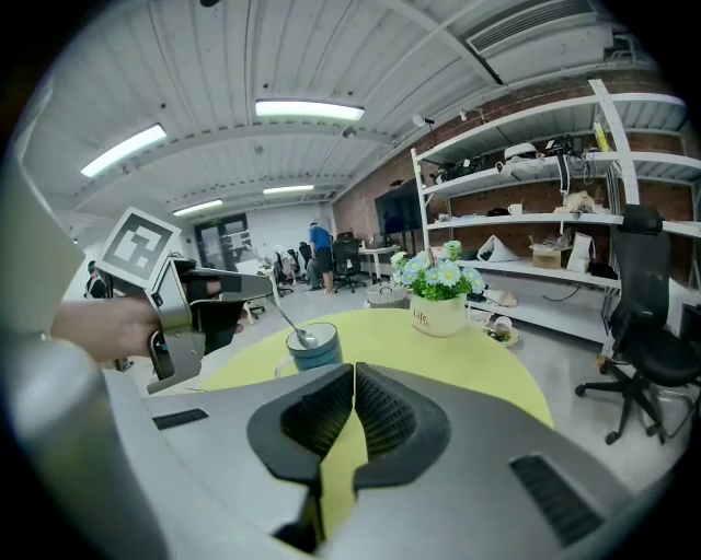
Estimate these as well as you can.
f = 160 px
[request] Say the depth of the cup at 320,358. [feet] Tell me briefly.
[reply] Depth: 0.7 feet.
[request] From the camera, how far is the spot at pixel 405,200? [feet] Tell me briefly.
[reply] That's 8.2 feet.
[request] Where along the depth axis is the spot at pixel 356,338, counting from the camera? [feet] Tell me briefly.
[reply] I'd say 1.3 feet.
